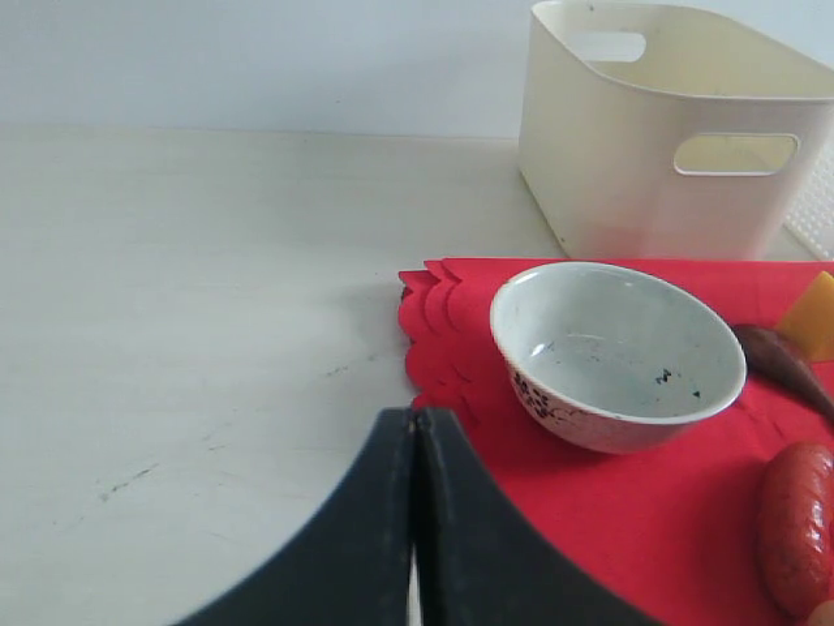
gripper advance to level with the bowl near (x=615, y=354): 9.2 in
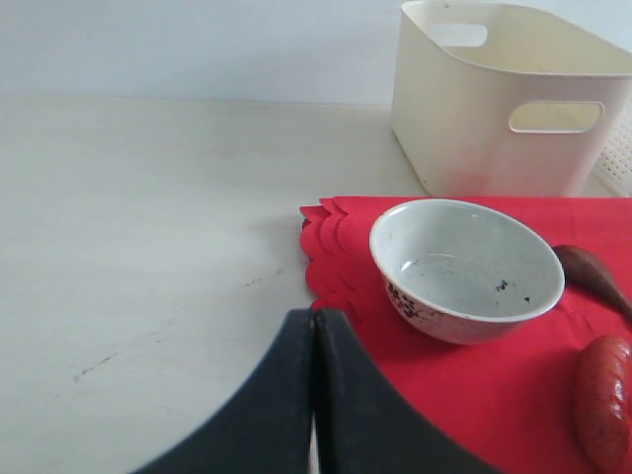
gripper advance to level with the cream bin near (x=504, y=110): 11.5 in
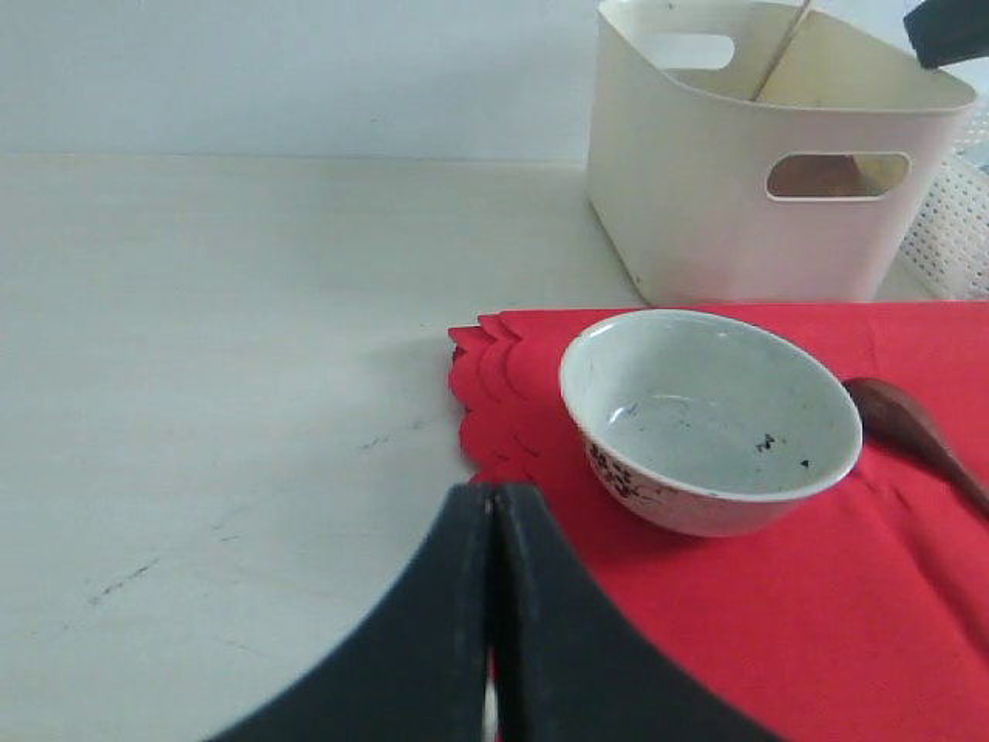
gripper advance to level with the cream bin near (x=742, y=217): 12.3 in
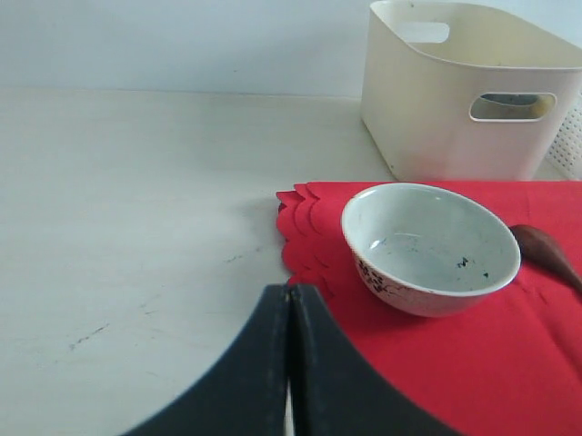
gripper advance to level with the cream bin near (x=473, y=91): 11.3 in
